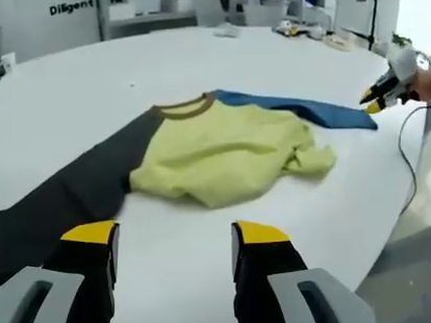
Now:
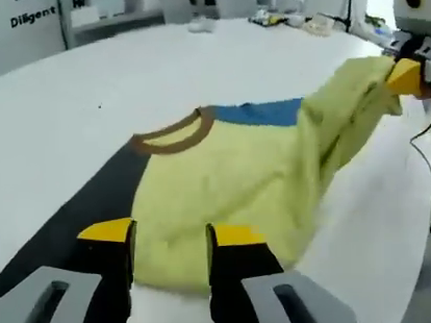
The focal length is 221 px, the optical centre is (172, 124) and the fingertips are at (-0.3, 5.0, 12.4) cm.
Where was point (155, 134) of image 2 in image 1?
[170, 107]
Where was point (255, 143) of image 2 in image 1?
[244, 119]
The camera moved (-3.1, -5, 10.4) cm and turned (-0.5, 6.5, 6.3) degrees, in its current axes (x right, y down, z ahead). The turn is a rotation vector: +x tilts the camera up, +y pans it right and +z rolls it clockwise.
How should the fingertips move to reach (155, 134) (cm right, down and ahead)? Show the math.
In image 1: (170, 107)
Lens distortion: small
With the camera's turn undone = (170, 107) rotated by (0.5, -6.5, -6.3) degrees = (143, 107)
Shift in y = 107 - 134 = -27 px
Pixels from centre = 107 - 124 = -17 px
Depth = (focal length * move down - pixels from centre * move ahead) / shift = (221 * (-5) - (-17) * 10.4) / (-27) = (-1105 - (-176.8)) / (-27) = -928.2 / (-27) = 34.4 cm
Right of the camera = (x - centre x) * depth / focal length = (155 - 172) * 34.4 / 221 = -2.6 cm
Down from the camera = (y - centre y) * depth / focal length = (134 - 124) * 34.4 / 221 = 1.6 cm
Offset = (right, down, depth) - fingertips = (-2.6, 1.6, 34.4) - (-0.3, 5.0, 12.4) = (-2.3, -3.4, 22.0) cm
Would the fingertips close on that exact spot? no
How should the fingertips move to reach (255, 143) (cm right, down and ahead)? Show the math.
In image 1: (244, 119)
Lens distortion: small
With the camera's turn undone = (244, 119) rotated by (0.5, -6.5, -6.3) degrees = (216, 111)
Shift in x = 216 - 255 = -39 px
Pixels from centre = 216 - 172 = 44 px
Depth = (focal length * move right - pixels from centre * move ahead) / shift = (221 * (-3.1) - 44 * 10.4) / (-39) = (-685.1 - 457.6) / (-39) = -1142.7 / (-39) = 29.3 cm
Right of the camera ~ 11.6 cm
Down from the camera ~ 2.6 cm
Offset = (right, down, depth) - fingertips = (11.6, 2.6, 29.3) - (-0.3, 5.0, 12.4) = (11.9, -2.4, 16.9) cm
Would the fingertips close on that exact spot? no
